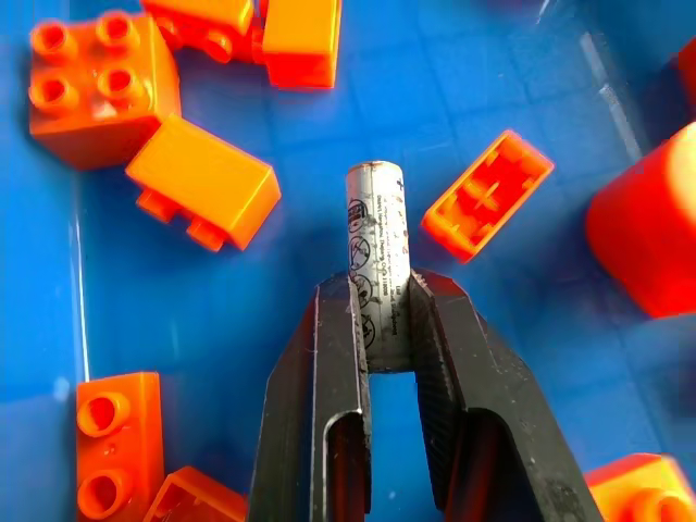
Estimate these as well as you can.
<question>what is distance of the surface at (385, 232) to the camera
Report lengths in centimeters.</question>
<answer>9.5 cm.</answer>
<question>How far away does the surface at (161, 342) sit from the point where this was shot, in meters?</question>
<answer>0.111 m.</answer>
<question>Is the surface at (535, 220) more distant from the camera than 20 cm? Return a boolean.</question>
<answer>False</answer>
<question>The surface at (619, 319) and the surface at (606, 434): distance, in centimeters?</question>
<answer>3.0 cm.</answer>
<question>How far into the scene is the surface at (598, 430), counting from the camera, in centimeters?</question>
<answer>10.7 cm.</answer>
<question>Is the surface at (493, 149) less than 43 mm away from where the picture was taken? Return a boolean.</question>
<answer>False</answer>
